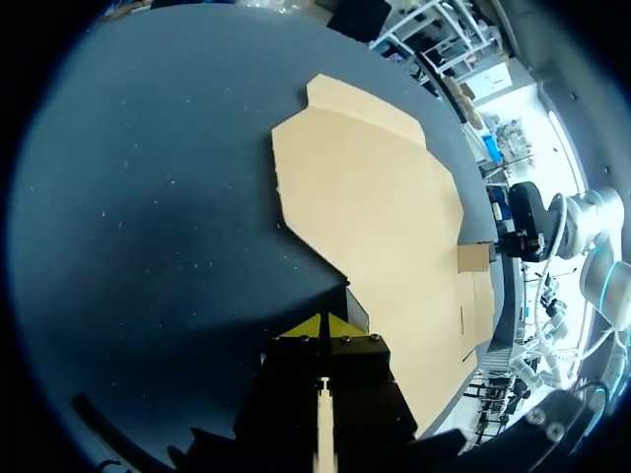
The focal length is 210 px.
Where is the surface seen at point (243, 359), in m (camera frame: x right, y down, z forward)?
(-0.043, 0.061, 0.091)

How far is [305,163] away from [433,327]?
19.4 cm

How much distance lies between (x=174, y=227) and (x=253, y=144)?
0.235 feet

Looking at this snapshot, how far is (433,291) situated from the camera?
0.615 feet

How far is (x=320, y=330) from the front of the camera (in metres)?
0.09

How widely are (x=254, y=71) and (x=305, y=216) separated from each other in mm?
143

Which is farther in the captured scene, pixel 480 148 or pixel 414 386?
pixel 480 148

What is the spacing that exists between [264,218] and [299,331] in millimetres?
64

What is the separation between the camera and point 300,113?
0.14 metres

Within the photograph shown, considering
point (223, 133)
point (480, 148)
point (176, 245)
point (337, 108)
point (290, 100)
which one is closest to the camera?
point (176, 245)

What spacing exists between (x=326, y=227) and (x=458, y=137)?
1.952ft

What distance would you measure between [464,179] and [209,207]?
0.47m

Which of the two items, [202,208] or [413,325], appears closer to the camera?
[202,208]

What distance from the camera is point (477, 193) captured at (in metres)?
0.42

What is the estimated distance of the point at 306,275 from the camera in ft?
0.40

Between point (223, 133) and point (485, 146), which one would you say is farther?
point (485, 146)

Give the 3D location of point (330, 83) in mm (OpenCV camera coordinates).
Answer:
(7, -167, 169)

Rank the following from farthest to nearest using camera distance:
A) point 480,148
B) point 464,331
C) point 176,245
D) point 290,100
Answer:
point 480,148 > point 464,331 > point 290,100 > point 176,245

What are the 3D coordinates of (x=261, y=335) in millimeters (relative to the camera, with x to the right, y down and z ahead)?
(-33, 49, 100)

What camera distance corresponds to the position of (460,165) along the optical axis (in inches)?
14.67

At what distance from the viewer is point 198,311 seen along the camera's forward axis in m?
0.09

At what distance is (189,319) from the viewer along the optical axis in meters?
0.08

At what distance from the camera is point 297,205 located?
4.92 inches
